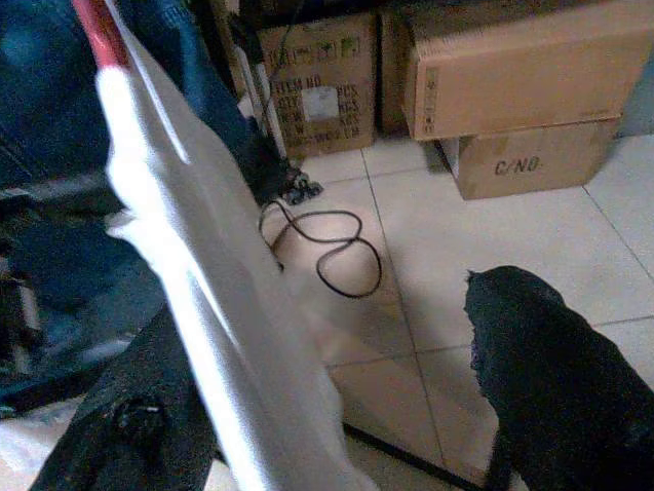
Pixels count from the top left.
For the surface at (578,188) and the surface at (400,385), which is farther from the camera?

surface at (578,188)

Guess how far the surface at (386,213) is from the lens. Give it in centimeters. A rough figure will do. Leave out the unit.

104

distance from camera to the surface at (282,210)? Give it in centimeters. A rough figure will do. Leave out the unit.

105

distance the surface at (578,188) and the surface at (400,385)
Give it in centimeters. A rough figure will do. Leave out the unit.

67

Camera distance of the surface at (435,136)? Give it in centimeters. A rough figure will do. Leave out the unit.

88

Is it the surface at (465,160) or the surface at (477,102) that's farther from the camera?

surface at (465,160)

